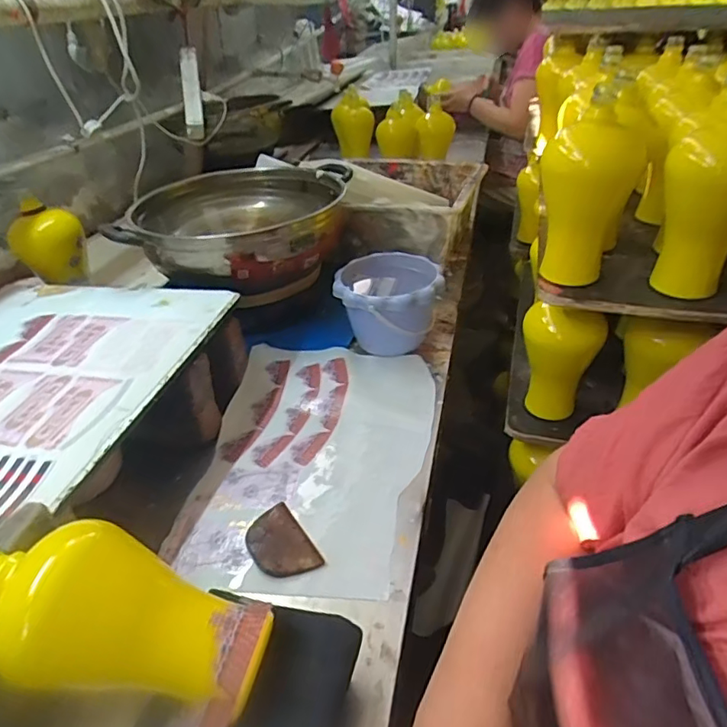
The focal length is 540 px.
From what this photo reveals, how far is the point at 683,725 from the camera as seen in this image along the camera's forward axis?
0.210 m

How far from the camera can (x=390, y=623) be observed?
1.583 feet

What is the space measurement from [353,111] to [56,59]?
1.137 m

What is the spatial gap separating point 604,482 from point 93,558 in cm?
34.2

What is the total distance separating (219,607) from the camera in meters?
0.378

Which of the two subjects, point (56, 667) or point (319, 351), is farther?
point (319, 351)

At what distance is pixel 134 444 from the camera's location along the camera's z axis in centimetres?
65.2

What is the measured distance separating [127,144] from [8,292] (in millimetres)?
1033

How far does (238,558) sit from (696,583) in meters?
0.437

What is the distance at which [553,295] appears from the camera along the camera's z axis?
2.116 feet

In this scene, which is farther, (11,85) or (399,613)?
(11,85)

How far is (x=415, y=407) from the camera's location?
74.2 cm

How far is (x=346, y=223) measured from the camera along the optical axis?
1.092 metres

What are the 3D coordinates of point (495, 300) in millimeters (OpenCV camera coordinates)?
(417, -199, 1724)

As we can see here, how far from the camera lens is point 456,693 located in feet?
1.122

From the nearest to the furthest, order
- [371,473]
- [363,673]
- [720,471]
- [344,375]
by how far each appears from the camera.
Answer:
[720,471], [363,673], [371,473], [344,375]

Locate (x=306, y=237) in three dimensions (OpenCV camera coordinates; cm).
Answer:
(-8.8, -19.3, 83.8)

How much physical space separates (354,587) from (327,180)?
765 millimetres

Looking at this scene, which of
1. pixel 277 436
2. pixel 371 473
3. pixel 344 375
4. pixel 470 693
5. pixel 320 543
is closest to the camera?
pixel 470 693

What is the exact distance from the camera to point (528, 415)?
81.7 cm

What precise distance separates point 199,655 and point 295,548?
19.8 cm

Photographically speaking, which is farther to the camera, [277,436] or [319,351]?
[319,351]

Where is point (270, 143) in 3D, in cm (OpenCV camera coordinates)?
(-31.9, -75.6, 187.6)
